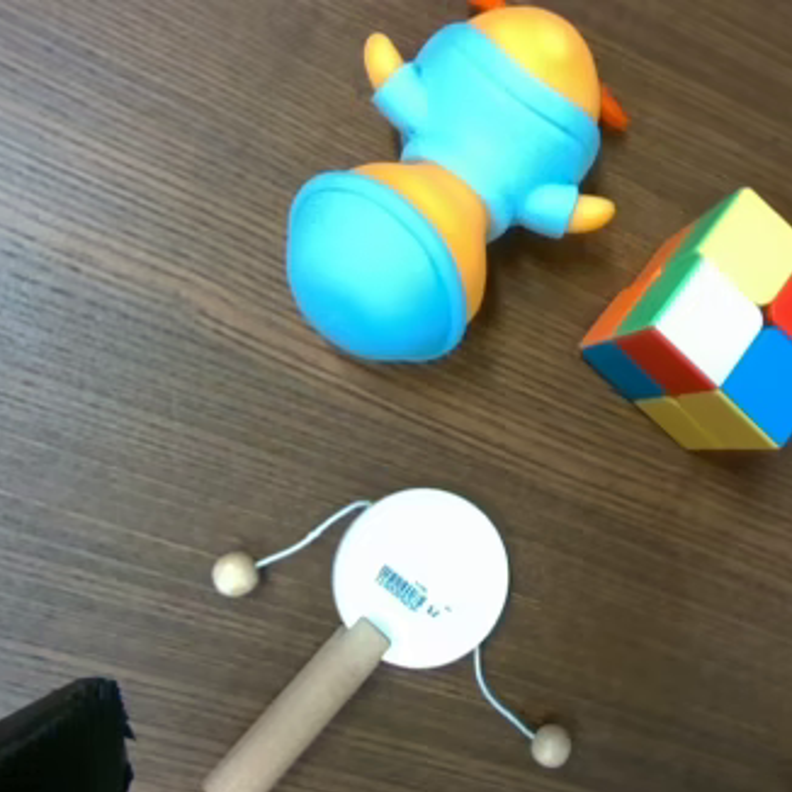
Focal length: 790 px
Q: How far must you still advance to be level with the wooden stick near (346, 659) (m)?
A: 0.092 meters
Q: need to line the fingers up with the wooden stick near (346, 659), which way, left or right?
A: left
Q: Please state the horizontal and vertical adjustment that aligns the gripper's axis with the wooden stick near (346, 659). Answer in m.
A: 0.042 meters to the left, 0.073 meters down
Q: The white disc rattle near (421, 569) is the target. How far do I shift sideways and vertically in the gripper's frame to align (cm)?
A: 2.3 centimeters to the left, 5.8 centimeters down
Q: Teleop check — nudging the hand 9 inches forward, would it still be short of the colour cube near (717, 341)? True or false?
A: false
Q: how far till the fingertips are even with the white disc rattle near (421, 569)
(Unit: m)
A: 0.112 meters
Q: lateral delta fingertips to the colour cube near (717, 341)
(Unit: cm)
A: 5.5 centimeters to the right
